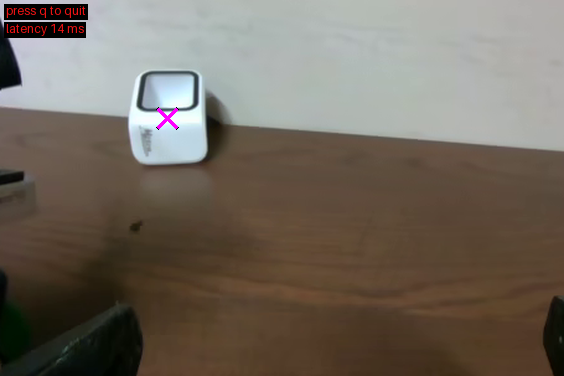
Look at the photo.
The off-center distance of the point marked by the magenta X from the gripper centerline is 7.7 inches to the left.
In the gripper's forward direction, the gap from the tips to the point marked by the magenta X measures 15.0 inches.
